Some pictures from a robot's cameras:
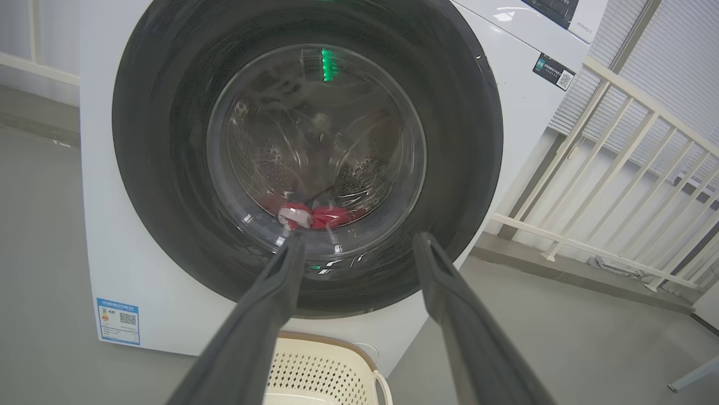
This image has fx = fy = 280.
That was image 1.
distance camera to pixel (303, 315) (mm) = 453
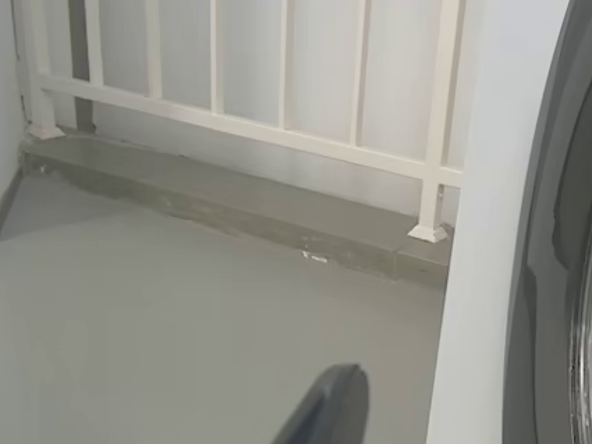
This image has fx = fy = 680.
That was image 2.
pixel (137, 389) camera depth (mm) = 1129
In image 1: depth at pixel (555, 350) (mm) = 1026
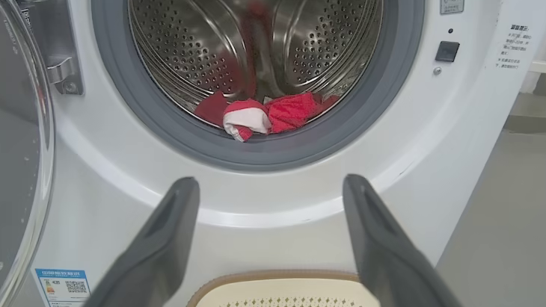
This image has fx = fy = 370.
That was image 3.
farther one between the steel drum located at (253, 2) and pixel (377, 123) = steel drum located at (253, 2)
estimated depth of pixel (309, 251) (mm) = 519
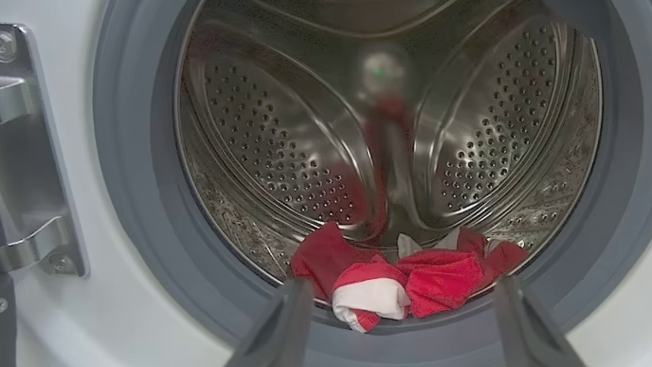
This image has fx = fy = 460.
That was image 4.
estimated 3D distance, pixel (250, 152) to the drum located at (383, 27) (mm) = 240
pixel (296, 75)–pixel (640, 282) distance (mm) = 469
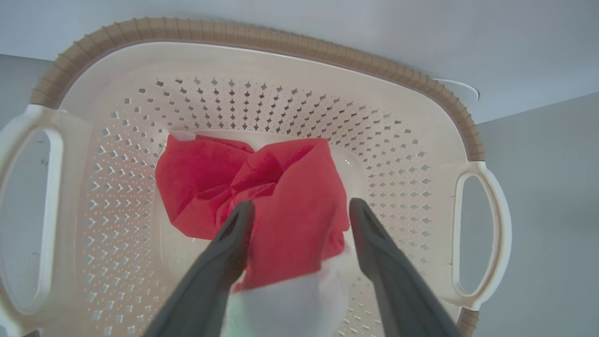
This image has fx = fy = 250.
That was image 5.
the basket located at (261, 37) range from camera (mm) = 169
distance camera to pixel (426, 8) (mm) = 151
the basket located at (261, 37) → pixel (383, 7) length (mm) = 80
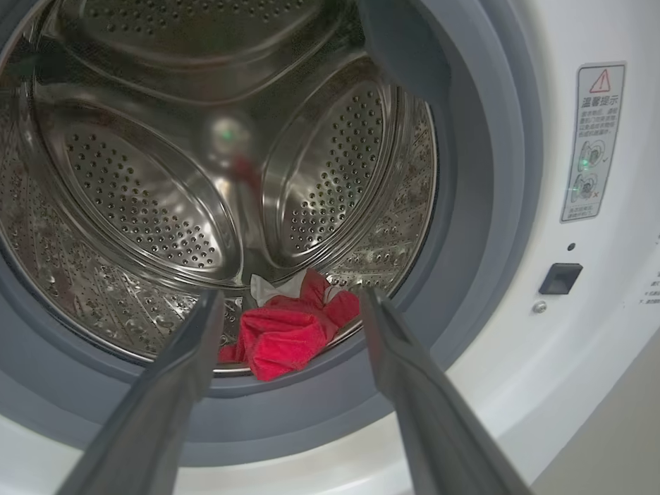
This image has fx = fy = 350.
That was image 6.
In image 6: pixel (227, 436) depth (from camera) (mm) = 241
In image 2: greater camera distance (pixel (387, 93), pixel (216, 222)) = pixel (216, 222)
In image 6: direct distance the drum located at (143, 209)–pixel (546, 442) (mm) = 560
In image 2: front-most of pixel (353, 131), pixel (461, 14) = pixel (461, 14)
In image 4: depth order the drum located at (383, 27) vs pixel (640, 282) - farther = drum located at (383, 27)
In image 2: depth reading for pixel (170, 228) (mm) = 1852
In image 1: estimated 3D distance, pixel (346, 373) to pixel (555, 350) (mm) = 927
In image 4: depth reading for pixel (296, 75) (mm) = 624
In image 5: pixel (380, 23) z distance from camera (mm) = 168
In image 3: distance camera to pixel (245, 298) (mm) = 531
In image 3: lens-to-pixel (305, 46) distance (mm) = 745
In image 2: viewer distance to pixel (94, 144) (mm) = 2047
